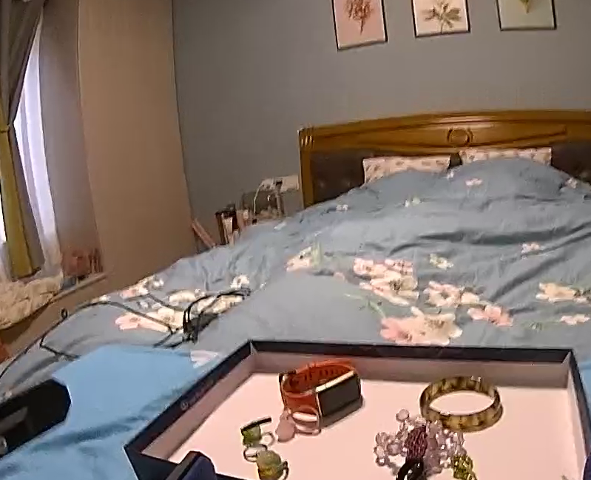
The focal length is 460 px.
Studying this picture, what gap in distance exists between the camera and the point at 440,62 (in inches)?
87.00

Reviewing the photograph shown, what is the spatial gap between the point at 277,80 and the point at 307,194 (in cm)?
75.1

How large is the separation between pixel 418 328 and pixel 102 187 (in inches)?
92.16

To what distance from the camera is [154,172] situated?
2893 mm

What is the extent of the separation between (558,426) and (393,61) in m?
2.378

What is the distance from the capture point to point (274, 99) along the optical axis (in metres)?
2.711

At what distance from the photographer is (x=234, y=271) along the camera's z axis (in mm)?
1319

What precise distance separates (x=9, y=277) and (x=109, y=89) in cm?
121.9

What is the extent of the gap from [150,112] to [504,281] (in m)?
2.583

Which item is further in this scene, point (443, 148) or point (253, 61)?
point (253, 61)

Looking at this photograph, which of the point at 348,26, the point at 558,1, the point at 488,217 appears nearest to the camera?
the point at 488,217

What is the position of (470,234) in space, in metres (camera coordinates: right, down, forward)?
(0.462, -0.024, 1.150)

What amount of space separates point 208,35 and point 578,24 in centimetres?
222.1

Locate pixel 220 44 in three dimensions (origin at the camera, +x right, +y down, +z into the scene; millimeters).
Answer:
(-549, -1306, 2809)

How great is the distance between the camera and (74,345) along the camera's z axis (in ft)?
2.857

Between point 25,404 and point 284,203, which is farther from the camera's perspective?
point 284,203

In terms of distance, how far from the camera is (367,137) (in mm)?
2409

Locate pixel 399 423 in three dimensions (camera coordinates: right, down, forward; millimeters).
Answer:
(73, 133, 305)

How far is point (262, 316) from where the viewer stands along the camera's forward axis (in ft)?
2.264

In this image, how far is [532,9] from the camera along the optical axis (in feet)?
6.279

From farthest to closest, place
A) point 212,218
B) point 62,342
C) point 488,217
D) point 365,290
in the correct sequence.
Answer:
point 212,218 → point 488,217 → point 62,342 → point 365,290

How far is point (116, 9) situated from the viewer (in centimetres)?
249.1

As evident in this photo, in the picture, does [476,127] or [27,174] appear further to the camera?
[27,174]
